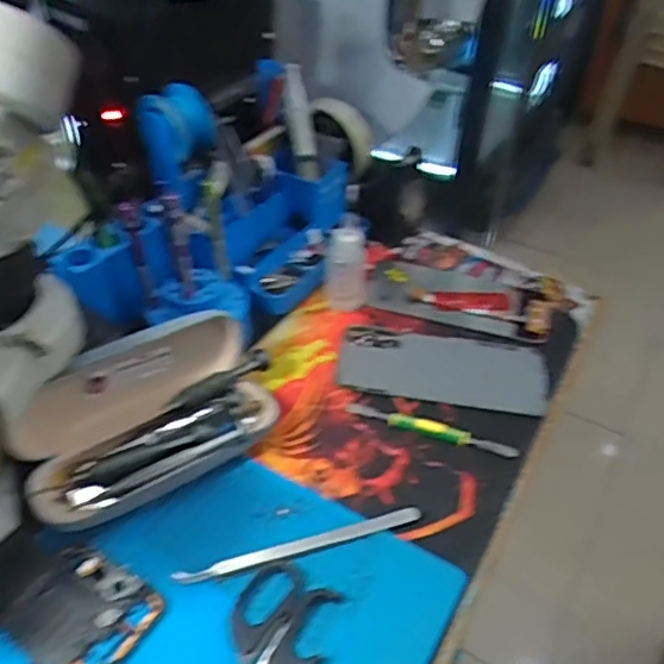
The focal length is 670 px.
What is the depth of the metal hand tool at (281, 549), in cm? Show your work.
Edge pixels: (177, 581), (421, 512)
Physical span across the line of sight ≈ 15.2 cm
Span in the image = √((421 - 177)² + (581 - 512)²) = 254 px
Distance = focal length × physical span / span in the image = 670 × 15.2 / 254 = 40.1 cm
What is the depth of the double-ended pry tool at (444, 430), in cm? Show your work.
Edge pixels: (350, 405), (519, 454)
Physical span across the line of sight ≈ 12.5 cm
Span in the image = √((519 - 350)² + (454 - 405)²) = 176 px
Distance = focal length × physical span / span in the image = 670 × 12.5 / 176 = 47.6 cm
